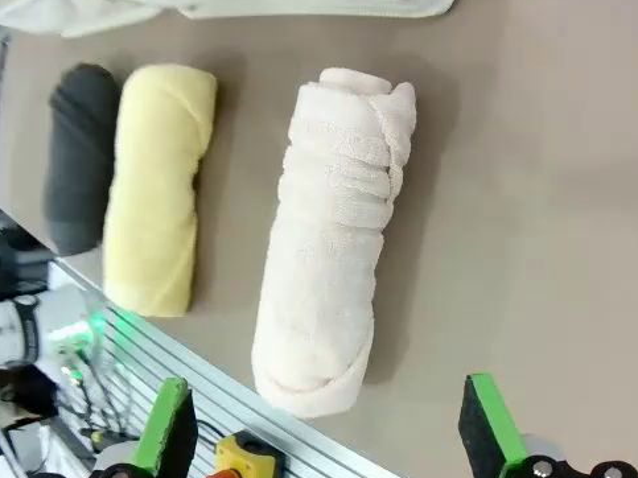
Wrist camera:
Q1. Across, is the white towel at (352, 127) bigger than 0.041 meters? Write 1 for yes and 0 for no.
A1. 1

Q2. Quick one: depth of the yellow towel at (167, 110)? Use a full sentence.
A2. Measured from the camera, the yellow towel at (167, 110) is 0.348 meters away.

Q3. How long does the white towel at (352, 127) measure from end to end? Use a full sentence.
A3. Measured along its longest side, the white towel at (352, 127) is about 0.210 meters.

